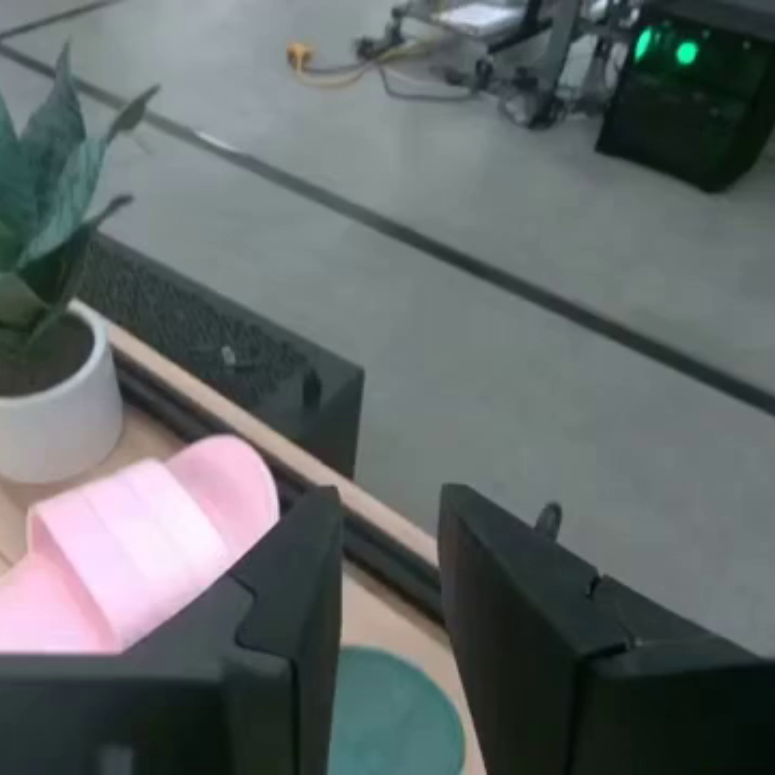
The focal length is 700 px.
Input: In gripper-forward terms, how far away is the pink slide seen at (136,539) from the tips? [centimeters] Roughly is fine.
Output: 20cm
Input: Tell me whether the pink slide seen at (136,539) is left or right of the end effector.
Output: Left
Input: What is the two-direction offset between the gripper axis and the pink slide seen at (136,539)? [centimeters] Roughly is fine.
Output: Left: 10cm; down: 13cm
